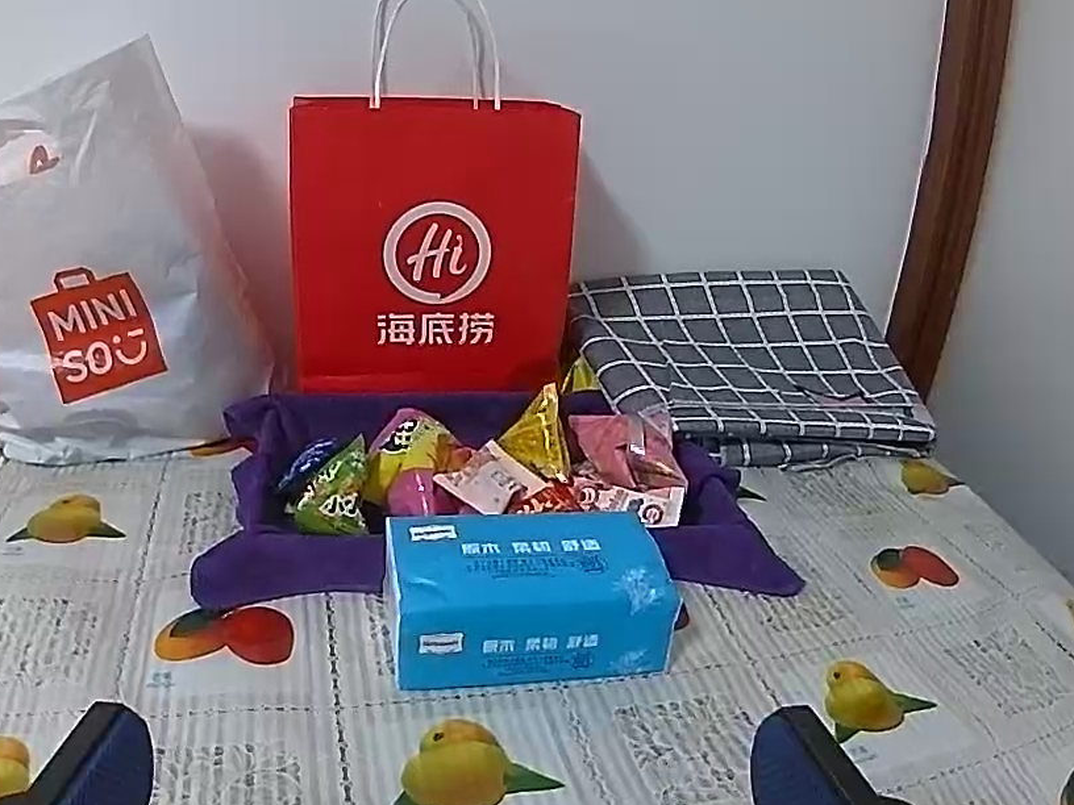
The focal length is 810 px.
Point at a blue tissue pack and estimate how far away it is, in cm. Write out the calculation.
Position in the image: (499, 601)
Edge pixels: (390, 604), (678, 593)
Size in pixels = sqrt((678 - 390)^2 + (604 - 593)^2) = 288 px
Physical size ≈ 15.6 cm
Distance from the camera = focal length * physical size / size in pixels = 810 * 15.6 / 288 = 43.9 cm
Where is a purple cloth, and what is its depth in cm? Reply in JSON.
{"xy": [717, 549], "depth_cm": 51.8}
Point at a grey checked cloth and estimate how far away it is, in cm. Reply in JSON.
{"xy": [777, 370], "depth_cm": 72.3}
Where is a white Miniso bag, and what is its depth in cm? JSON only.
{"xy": [82, 275], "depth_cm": 53.6}
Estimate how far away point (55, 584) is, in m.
0.486
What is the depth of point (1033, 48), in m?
0.583
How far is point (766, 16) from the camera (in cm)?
64.3
